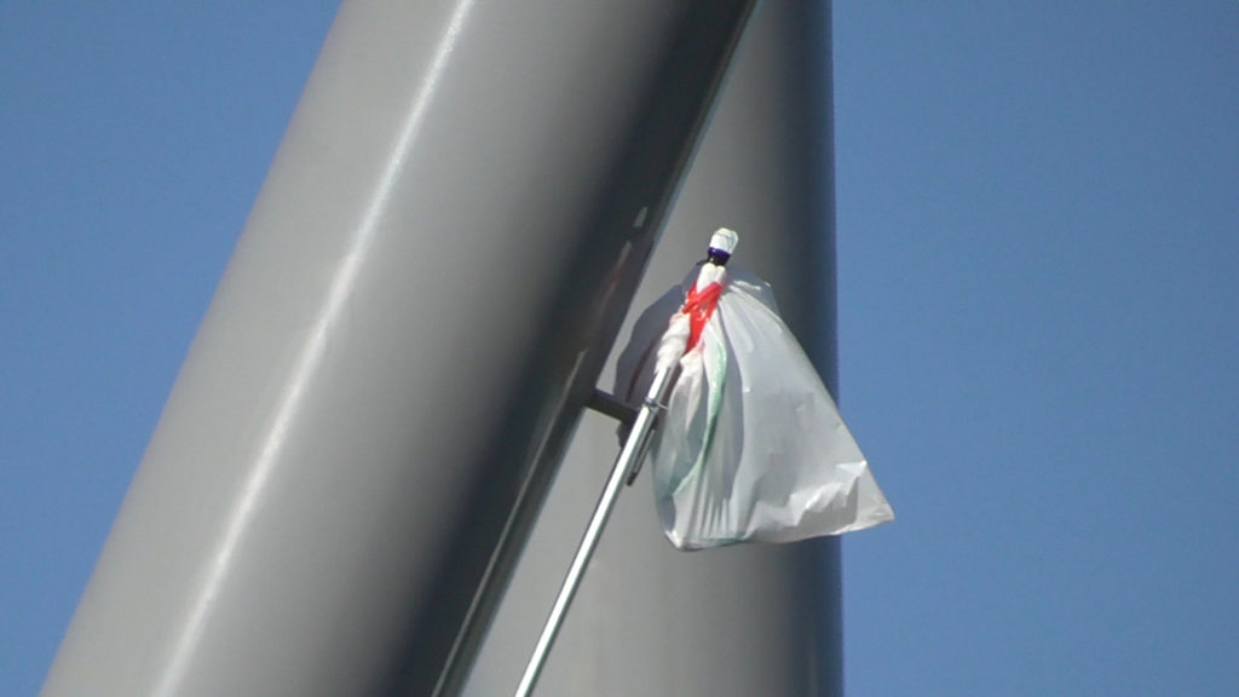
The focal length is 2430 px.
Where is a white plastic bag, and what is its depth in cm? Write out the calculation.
Location: (743, 425)
Edge pixels: (669, 293), (808, 536)
Size in the image = √((808 - 669)² + (536 - 293)²) = 280 px
Real size ≈ 39.1 cm
Distance = focal length × real size / size in the image = 2430 × 39.1 / 280 = 339.3 cm
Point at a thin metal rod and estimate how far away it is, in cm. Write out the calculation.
Location: (598, 523)
Edge pixels: (520, 696), (672, 363)
Size in the image = √((672 - 520)² + (696 - 363)²) = 366 px
Real size ≈ 48.6 cm
Distance = focal length × real size / size in the image = 2430 × 48.6 / 366 = 322.7 cm
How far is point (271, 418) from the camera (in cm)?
290.1
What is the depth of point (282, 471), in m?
2.88
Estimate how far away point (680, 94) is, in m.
3.03
